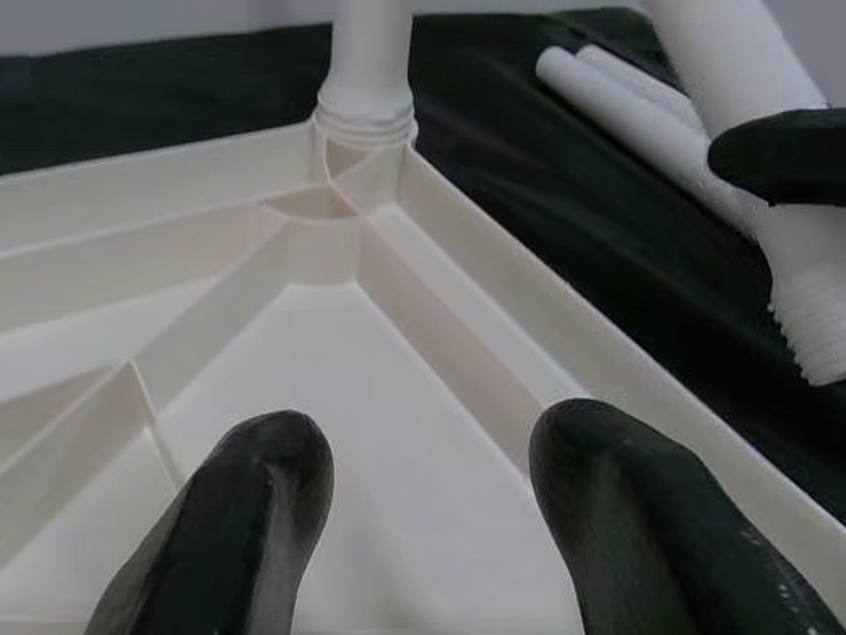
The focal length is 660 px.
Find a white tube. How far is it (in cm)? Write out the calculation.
Pixel: (671, 145)
Opposite edges: (637, 153), (668, 112)
Span in pixels = sqrt((668 - 637)**2 + (153 - 112)**2) = 51 px
True span ~ 3.3 cm
Depth = focal length * true span / span in pixels = 660 * 3.3 / 51 = 42.7 cm
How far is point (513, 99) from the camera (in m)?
0.467
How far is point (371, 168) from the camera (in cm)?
30.2
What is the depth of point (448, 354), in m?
0.250
